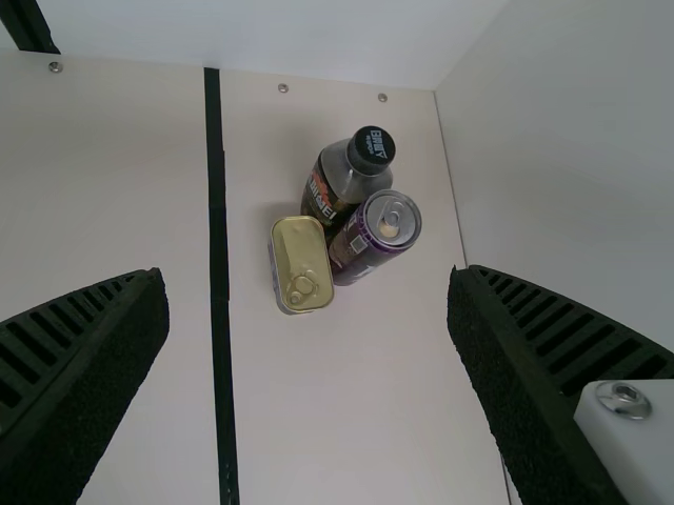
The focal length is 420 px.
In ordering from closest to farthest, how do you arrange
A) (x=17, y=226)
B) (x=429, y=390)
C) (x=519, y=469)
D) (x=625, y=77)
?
(x=519, y=469), (x=625, y=77), (x=17, y=226), (x=429, y=390)

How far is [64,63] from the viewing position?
46.3 cm

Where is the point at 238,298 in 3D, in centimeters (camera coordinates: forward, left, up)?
(44.6, 10.7, -5.0)

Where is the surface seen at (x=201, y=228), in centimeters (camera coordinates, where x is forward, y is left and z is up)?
(45.5, 15.0, 2.5)

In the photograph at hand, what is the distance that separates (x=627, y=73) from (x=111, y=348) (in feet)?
1.372

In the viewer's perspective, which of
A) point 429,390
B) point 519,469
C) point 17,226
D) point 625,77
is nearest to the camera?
point 519,469

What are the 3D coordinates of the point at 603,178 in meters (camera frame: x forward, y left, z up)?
(0.361, -0.234, 0.065)

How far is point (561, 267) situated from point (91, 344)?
42.7 cm

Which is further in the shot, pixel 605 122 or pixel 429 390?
pixel 429 390

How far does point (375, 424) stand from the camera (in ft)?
1.474

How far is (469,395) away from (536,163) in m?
0.276

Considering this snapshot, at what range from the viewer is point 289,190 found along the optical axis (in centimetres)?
49.9

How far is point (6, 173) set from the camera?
41.4cm

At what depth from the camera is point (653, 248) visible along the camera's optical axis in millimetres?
323

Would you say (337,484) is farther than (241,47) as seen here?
No

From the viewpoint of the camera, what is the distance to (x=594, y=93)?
36.7cm

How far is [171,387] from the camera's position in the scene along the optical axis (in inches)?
15.83

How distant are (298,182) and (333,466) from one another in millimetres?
320

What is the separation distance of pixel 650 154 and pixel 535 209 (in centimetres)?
12.5

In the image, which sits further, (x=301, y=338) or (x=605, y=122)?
(x=301, y=338)

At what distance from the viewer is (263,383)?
16.87 inches

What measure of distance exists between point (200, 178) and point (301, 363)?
9.33 inches

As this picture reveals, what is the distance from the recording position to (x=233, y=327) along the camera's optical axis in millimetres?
436
